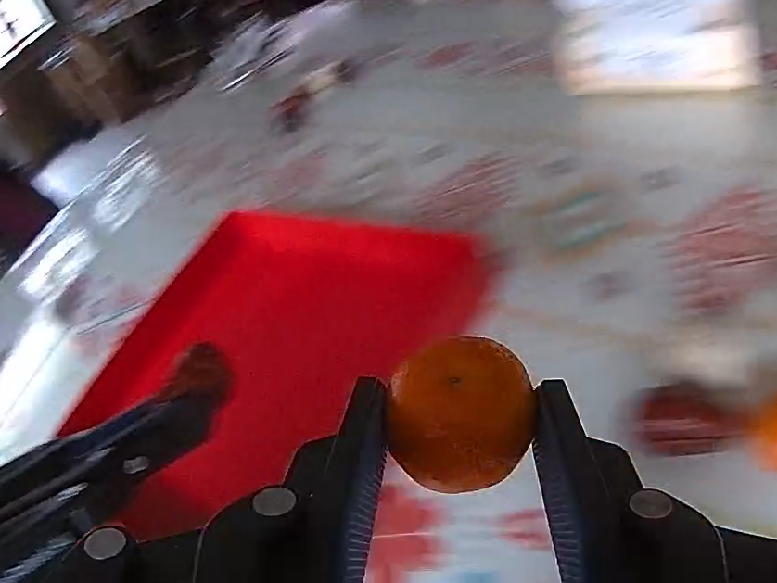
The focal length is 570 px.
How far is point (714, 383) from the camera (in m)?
0.234
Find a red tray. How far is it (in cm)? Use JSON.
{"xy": [305, 302], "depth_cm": 36.9}
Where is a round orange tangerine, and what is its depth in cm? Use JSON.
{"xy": [460, 419], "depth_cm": 11.0}
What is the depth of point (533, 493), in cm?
23.0
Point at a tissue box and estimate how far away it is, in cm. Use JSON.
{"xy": [655, 9], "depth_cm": 37.8}
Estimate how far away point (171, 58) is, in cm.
371.1
